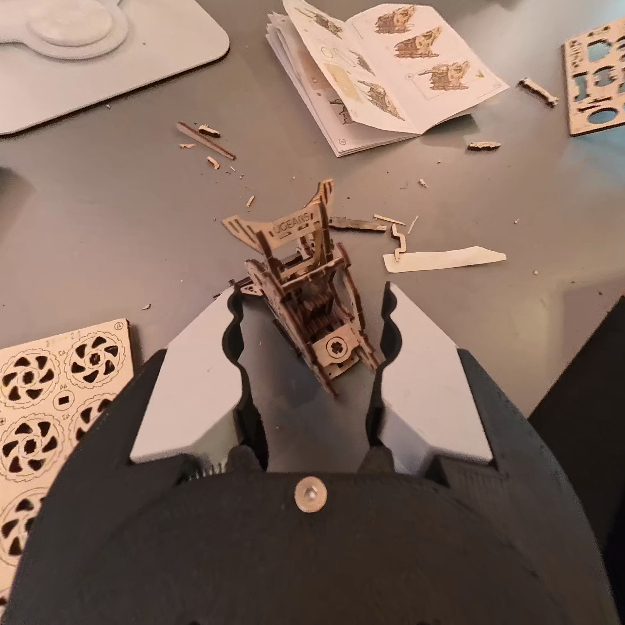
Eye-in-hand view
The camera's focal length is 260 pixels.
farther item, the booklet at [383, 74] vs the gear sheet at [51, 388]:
The booklet.
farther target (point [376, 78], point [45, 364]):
Point [376, 78].
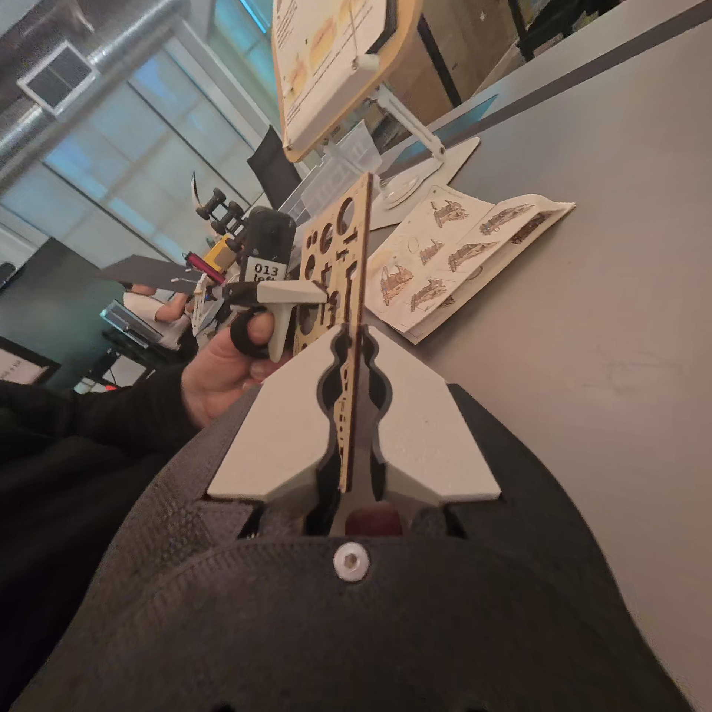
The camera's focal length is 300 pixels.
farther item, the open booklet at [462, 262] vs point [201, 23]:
Point [201, 23].
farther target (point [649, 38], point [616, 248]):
Point [649, 38].
